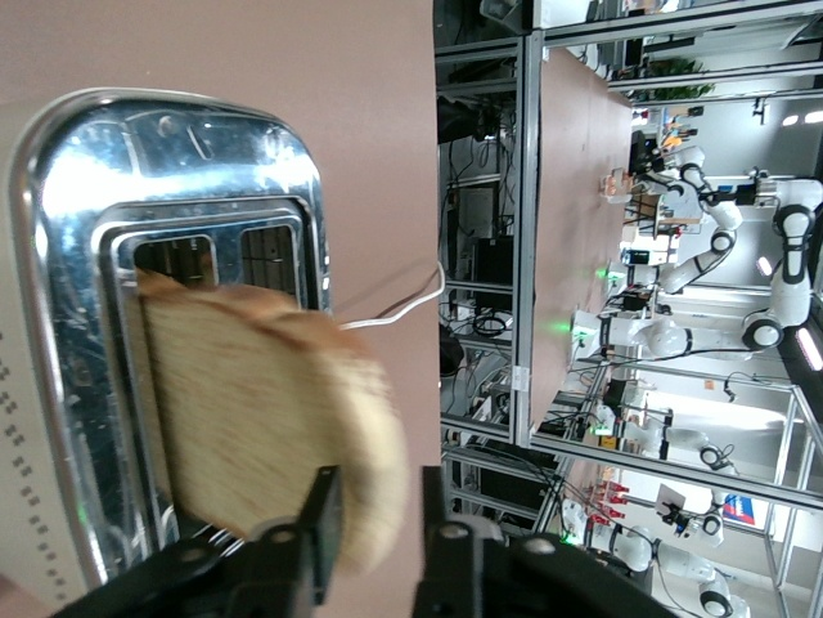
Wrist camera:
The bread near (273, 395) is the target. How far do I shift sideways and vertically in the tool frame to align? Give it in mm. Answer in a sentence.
Aligning the claw with the bread near (273, 395) in the gripper frame takes 39 millimetres to the left and 28 millimetres up.
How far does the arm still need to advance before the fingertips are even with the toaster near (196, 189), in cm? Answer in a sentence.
In the pointing direction, the distance still to close between the jaws and the toaster near (196, 189) is 5.0 centimetres.
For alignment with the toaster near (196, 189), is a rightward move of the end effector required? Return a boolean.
false
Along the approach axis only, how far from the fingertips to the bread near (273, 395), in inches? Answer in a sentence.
The fingertips would draw level with the bread near (273, 395) after a forward move of 0.6 inches.
